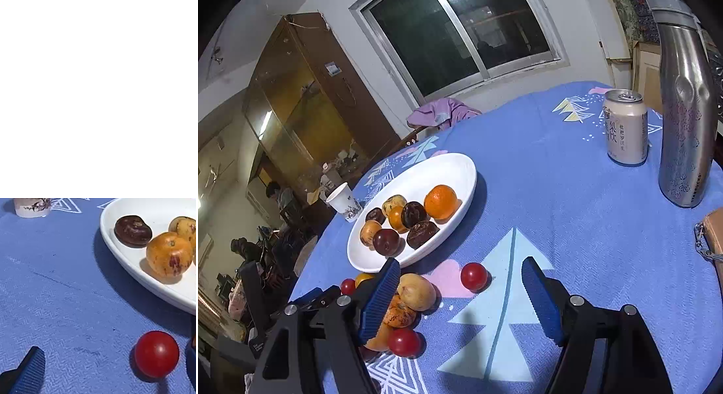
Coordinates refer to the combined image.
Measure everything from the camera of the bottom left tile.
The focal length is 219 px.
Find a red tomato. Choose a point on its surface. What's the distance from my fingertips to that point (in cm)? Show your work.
Where the fingertips would meet: pixel (114, 350), depth ≈ 13.1 cm
Red tomato: pixel (156, 353), depth ≈ 13.1 cm
Forward = object depth - fingertip depth = 13.1 - 13.1 = 0.0 cm
Right of the fingertips ≈ 2.6 cm
Down from the fingertips ≈ 0.3 cm
Straight-line distance = √(forward² + right² + down²) = √(0.0² + 2.6² + 0.3²) = 2.6 cm
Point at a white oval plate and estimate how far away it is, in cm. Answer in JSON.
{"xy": [154, 203], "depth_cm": 30.4}
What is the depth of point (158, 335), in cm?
13.8
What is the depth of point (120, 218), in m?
0.26
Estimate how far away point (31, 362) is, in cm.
9.7
